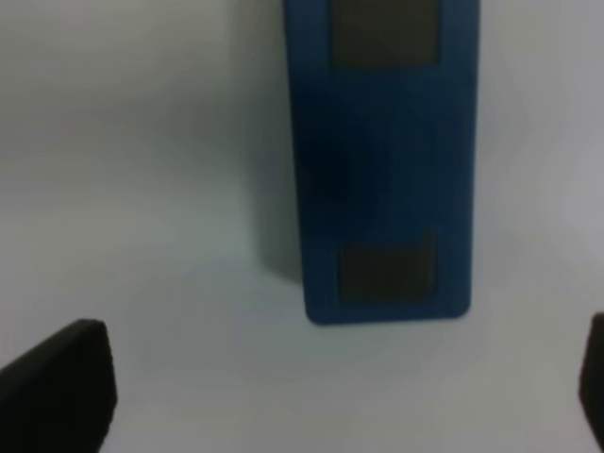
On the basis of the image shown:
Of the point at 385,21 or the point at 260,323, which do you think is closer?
the point at 385,21

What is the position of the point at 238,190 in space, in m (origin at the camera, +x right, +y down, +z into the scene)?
(-0.020, -0.011, 0.185)

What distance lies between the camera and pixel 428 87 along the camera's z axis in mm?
153

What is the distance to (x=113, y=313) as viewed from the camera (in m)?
0.201

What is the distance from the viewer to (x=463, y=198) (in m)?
0.162

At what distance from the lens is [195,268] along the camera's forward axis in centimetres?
19.4

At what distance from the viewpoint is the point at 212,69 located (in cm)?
17.1

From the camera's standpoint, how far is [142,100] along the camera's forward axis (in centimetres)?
17.4

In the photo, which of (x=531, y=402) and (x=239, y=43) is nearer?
(x=239, y=43)

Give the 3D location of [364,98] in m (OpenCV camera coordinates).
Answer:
(0.017, -0.033, 0.154)

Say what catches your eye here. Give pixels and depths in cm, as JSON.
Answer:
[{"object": "whiteboard eraser", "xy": [383, 159], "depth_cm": 15.9}]

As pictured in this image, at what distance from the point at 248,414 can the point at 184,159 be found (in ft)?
0.326

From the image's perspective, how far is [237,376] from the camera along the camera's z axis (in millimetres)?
210

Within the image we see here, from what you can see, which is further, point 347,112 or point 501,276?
point 501,276

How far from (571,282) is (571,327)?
18 mm

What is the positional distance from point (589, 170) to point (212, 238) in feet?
0.402

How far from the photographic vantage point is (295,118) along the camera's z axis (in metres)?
0.156

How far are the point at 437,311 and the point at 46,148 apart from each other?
0.130 m
